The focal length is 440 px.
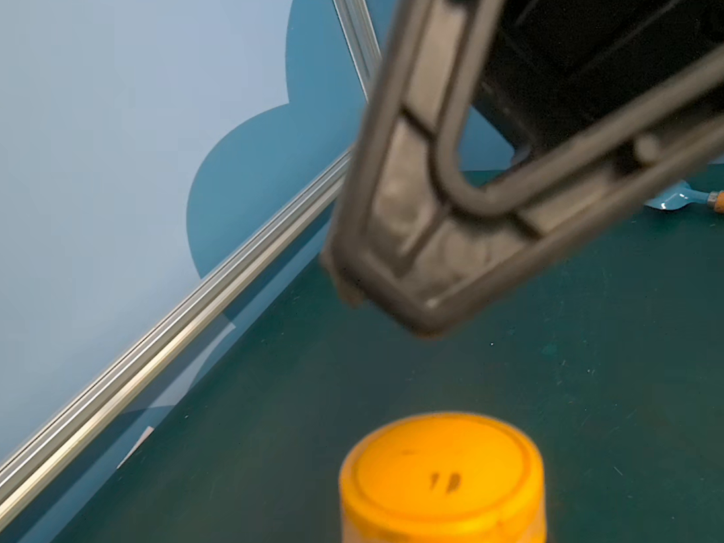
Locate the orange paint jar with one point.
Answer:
(440, 532)

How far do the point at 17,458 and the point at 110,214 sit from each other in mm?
214

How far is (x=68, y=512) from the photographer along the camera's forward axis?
47.6 centimetres

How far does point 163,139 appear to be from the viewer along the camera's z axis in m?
0.521

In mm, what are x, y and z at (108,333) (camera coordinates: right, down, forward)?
(-248, 60, 505)

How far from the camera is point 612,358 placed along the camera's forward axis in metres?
0.355

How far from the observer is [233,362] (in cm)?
55.2

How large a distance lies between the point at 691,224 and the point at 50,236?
634mm

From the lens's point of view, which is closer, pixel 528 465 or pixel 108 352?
pixel 528 465

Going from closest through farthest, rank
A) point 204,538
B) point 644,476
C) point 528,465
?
point 528,465 < point 644,476 < point 204,538

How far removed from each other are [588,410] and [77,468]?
1.563ft

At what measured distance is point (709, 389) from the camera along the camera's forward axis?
30.1 centimetres

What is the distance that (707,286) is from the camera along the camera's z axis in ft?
1.205

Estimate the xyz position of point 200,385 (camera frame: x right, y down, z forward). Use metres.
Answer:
(-0.176, 0.123, 0.546)

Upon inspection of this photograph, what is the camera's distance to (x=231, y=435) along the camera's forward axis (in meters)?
0.467

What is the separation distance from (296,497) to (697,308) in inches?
15.23

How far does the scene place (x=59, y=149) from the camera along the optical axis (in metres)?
0.460
